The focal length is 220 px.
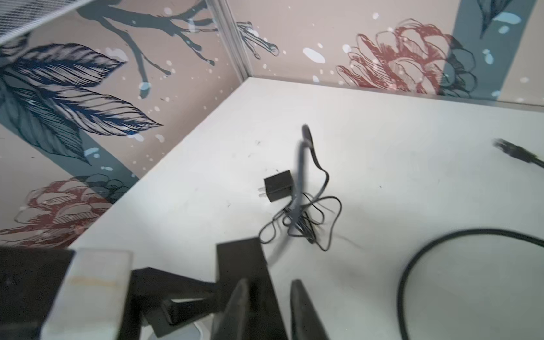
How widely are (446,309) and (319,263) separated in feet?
0.444

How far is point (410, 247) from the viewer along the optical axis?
10.76 inches

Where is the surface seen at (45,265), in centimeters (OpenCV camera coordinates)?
(-8.0, 3.2, 7.7)

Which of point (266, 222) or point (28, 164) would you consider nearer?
point (266, 222)

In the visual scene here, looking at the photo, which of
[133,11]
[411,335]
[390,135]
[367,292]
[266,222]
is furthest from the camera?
[133,11]

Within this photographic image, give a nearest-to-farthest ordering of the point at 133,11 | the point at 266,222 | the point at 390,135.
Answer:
the point at 266,222, the point at 390,135, the point at 133,11

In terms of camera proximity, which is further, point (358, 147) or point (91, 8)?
point (91, 8)

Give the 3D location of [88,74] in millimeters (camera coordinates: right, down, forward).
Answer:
(-402, -197, 470)

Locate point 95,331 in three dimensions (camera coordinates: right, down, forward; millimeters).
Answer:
(-58, 49, 72)

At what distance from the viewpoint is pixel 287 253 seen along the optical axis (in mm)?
317

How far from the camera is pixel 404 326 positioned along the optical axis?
8.99 inches

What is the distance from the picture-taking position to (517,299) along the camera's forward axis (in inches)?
8.57

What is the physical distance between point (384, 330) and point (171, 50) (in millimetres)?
691

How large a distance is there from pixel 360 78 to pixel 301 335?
1.824 feet

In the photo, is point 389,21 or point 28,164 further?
point 28,164

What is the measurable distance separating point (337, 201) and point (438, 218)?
12.7 centimetres

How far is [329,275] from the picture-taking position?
0.928ft

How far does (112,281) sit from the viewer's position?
0.273 feet

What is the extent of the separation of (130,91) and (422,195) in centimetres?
64.4

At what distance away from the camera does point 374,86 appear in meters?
0.510

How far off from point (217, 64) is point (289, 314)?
2.168 feet

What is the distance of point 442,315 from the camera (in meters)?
0.228

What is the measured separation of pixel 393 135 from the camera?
38.5 cm
